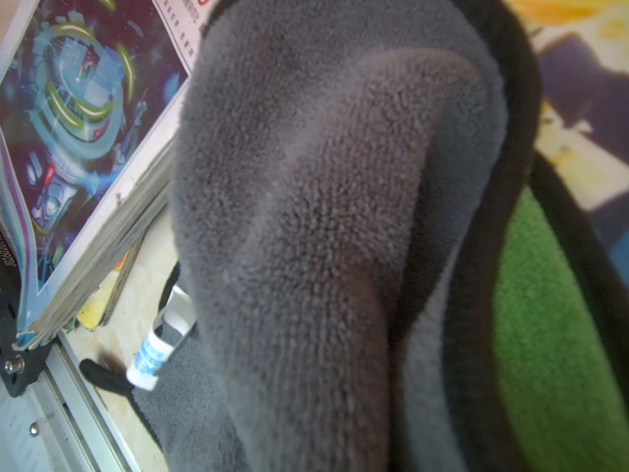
the spot at pixel 117,146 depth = 0.13 m
depth of the spot at pixel 121,402 = 0.18 m
larger camera distance the spot at pixel 68,94 or the spot at pixel 190,388 = the spot at pixel 68,94
real distance the spot at pixel 117,146 to the spot at pixel 68,94 = 0.07 m
measured depth of the spot at pixel 102,351 = 0.19 m
